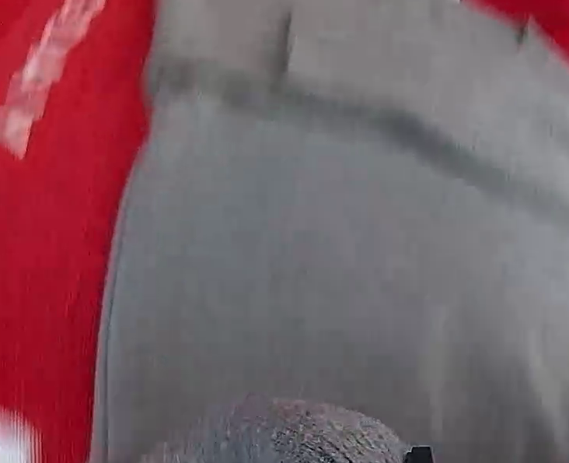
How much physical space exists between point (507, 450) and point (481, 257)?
10.1cm

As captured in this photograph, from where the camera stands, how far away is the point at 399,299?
0.694 feet

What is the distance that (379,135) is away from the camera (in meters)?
0.251

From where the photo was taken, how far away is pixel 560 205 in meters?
0.271

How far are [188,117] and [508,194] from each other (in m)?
0.184

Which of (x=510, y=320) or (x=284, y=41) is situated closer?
(x=510, y=320)

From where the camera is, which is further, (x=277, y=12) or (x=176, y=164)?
(x=277, y=12)

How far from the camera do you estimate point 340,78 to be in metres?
0.269

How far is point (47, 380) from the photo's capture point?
0.602 feet

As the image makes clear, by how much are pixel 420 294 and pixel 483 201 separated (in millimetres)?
75

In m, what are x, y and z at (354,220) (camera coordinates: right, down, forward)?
(0.032, -0.005, 0.222)

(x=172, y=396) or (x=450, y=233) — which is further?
(x=450, y=233)

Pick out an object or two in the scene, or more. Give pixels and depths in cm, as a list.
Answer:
- small grey garment (381, 243): 22.0 cm

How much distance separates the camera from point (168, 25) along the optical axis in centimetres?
26.3

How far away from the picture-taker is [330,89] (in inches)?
10.42

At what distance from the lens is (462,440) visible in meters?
0.197

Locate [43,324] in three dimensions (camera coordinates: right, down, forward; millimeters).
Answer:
(-109, 35, 193)
